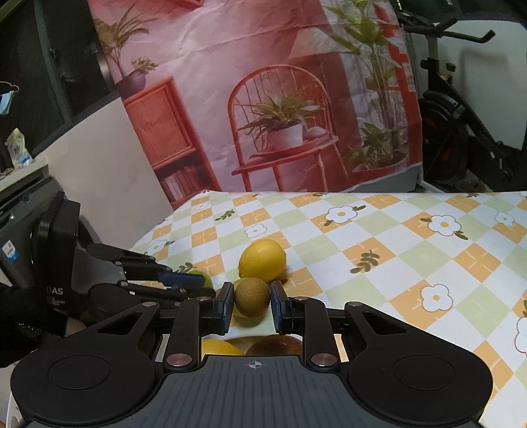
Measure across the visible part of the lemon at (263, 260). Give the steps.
True size ≈ 5.9 cm
Edges: (239, 260), (285, 260)
Apparent size = 285 - 239 = 46 px
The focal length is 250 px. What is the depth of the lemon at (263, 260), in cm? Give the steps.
Depth = focal length · true size / apparent size = 250 · 5.9 / 46 = 32.1 cm
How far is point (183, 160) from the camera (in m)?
0.865
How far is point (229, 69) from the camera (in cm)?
73.5
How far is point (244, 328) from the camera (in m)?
0.273
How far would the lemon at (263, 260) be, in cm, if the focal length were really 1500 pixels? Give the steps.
Depth = focal length · true size / apparent size = 1500 · 5.9 / 46 = 192.4 cm
